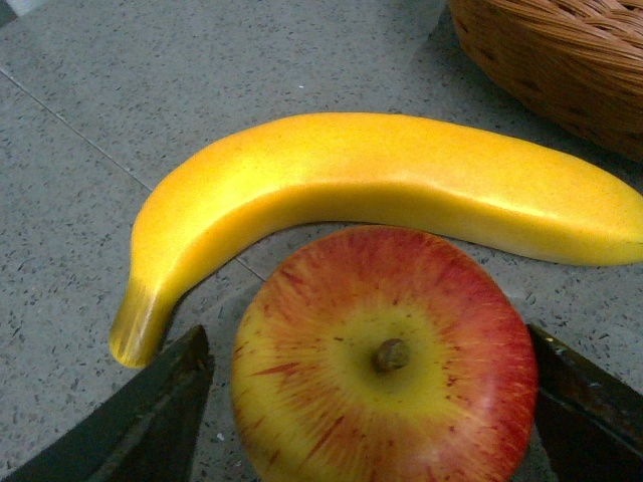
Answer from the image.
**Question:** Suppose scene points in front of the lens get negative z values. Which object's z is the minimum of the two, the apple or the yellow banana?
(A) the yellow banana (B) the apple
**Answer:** A

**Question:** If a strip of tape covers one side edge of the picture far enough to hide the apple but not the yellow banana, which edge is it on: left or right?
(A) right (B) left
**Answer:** B

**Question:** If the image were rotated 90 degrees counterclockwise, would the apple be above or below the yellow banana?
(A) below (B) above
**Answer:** A

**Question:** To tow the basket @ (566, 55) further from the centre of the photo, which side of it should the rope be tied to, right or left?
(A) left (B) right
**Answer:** B

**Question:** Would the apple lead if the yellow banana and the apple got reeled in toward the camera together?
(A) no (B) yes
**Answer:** B

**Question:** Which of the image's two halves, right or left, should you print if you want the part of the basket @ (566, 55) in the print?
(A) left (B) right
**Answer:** B

